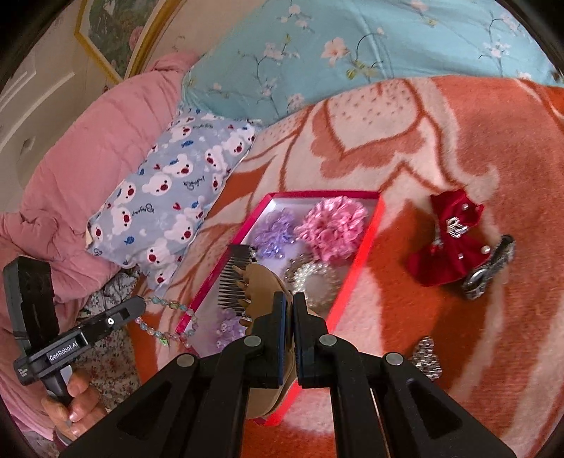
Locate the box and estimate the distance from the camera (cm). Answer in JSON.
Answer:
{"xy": [359, 251], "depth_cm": 20.9}

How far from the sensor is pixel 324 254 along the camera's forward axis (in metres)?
0.237

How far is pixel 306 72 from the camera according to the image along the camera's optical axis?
0.386 metres

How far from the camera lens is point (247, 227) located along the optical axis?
365 mm

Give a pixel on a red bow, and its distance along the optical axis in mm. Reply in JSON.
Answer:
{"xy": [451, 243], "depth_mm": 165}

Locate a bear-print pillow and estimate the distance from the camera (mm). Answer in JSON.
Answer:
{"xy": [169, 197], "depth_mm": 446}

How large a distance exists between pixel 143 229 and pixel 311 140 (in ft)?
1.400

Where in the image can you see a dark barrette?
(490, 271)

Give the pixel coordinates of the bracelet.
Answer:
(166, 322)

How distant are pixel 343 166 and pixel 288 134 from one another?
218 millimetres

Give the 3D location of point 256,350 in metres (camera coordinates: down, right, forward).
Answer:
(0.041, -0.011, 0.074)

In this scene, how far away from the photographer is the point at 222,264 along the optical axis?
334mm

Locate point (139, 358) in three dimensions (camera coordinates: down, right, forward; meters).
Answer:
(0.268, -0.336, 0.359)

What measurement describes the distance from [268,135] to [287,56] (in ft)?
0.752

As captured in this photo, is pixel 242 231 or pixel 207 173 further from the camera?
pixel 207 173

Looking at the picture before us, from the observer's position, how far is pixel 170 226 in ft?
1.476

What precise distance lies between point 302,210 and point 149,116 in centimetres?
58.3

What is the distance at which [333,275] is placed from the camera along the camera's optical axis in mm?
229

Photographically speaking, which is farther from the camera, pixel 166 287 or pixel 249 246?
pixel 166 287

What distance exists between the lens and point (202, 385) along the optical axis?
0.208 ft

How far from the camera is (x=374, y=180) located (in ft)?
0.955
